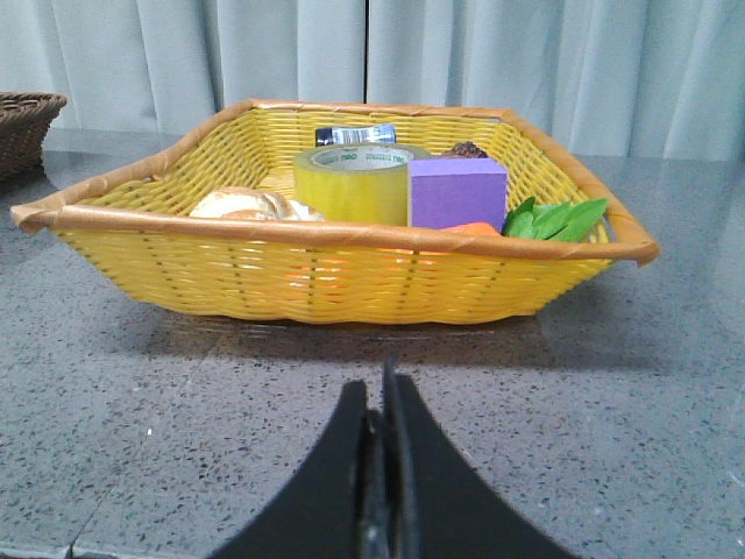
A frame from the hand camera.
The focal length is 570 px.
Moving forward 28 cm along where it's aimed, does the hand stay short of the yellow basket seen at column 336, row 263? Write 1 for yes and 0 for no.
0
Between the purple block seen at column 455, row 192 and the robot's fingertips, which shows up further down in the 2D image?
The robot's fingertips
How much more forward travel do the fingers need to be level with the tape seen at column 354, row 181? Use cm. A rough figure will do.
Around 30 cm
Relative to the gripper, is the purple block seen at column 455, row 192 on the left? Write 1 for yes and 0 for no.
0
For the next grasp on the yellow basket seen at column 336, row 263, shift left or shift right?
Left
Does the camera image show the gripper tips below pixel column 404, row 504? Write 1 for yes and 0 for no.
0
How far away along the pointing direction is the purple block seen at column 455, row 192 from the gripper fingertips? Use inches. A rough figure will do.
Around 10 in
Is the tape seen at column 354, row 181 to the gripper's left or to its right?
Left
